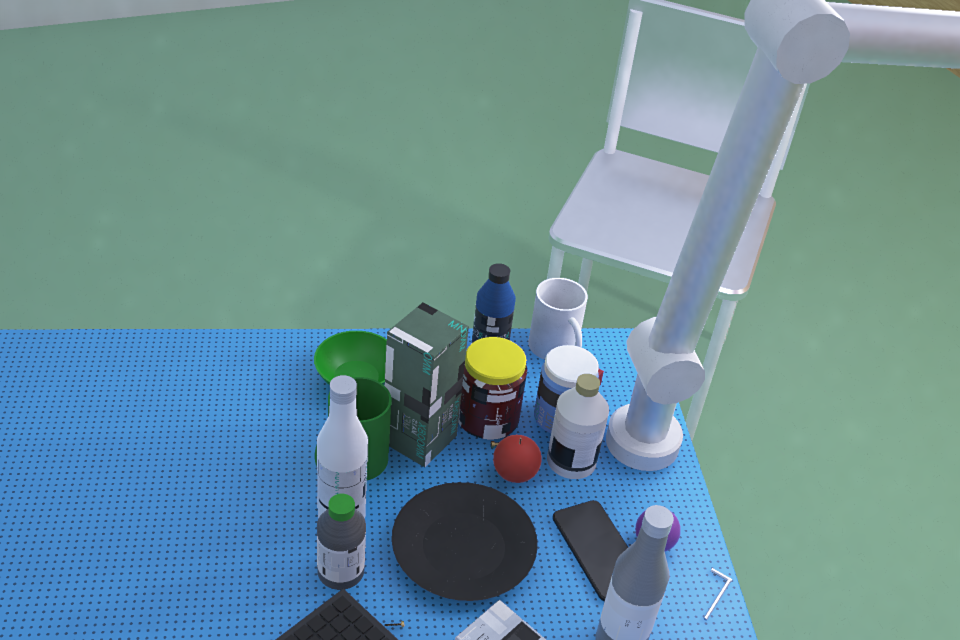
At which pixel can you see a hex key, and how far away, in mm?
(720, 593), 1348 mm

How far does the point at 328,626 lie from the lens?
4.098 ft

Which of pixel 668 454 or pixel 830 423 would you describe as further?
pixel 830 423

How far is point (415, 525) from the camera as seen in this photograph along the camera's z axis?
4.517ft

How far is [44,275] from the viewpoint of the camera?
2.80 meters

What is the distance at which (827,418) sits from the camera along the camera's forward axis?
2.67m

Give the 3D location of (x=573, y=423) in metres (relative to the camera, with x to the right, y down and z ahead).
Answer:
(0.120, 0.133, 1.406)

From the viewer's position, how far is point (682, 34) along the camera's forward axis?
7.840 feet

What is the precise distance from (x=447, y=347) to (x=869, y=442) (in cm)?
161.5

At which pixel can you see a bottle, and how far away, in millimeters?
(342,449), 1275 millimeters

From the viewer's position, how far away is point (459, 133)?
3502 millimetres

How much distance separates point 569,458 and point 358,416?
0.29m

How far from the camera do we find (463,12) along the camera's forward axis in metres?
4.16

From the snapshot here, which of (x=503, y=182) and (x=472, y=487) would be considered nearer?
(x=472, y=487)

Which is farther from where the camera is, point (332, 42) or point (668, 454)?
point (332, 42)

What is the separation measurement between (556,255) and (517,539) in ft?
3.58

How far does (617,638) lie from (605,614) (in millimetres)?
30

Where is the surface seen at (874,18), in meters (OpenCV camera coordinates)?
(0.406, -0.310, 1.129)

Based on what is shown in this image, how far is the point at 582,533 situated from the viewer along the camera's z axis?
139.3cm
